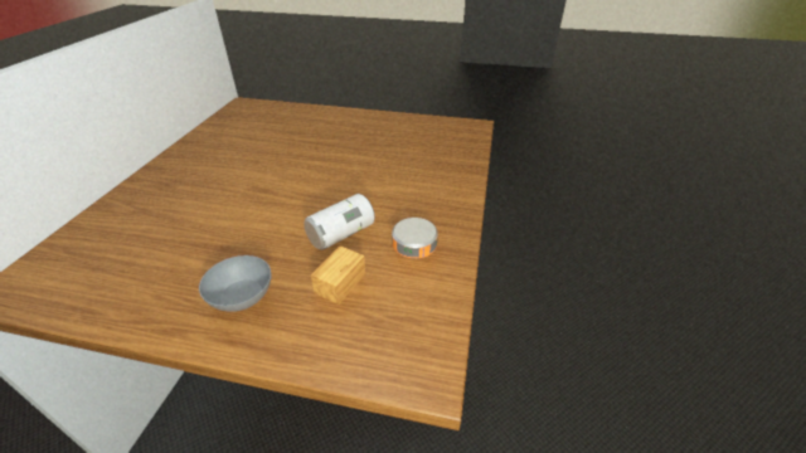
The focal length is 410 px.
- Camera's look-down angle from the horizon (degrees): 39°
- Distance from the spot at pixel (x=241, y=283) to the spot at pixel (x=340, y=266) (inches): 7.0 inches
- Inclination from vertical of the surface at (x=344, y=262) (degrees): 89°
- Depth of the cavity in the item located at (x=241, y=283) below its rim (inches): 1.4 inches
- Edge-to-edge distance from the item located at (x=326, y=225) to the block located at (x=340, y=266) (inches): 1.4 inches
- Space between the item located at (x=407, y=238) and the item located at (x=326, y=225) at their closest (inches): 1.8 inches
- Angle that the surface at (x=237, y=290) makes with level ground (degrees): 1°
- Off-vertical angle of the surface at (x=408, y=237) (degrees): 88°
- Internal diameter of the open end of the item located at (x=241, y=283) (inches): 4.2 inches
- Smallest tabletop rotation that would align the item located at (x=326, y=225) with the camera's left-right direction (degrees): 41°
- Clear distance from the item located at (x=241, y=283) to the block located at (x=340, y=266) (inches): 2.6 inches
